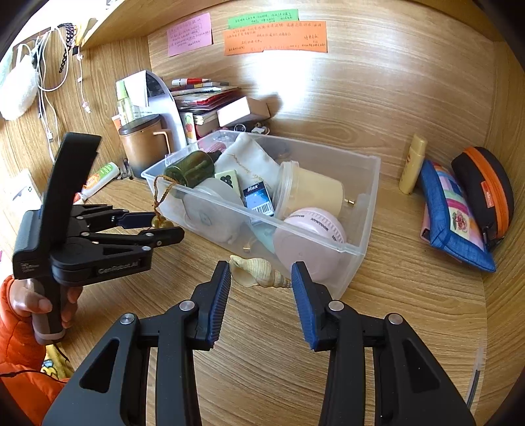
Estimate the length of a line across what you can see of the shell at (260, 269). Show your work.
Real size ~ 1.6 cm
Endpoints: (259, 285), (261, 258)
Size in pixels = sqrt((261 - 259)**2 + (285 - 258)**2) = 27 px
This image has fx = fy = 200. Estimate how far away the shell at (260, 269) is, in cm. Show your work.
Distance = focal length * real size / size in pixels = 200 * 1.6 / 27 = 11.9 cm
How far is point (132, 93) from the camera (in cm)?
29.3
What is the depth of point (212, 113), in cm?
33.5
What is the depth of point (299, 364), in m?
0.128
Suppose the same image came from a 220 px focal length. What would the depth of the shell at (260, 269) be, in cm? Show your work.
Distance = focal length * real size / size in pixels = 220 * 1.6 / 27 = 13.0 cm
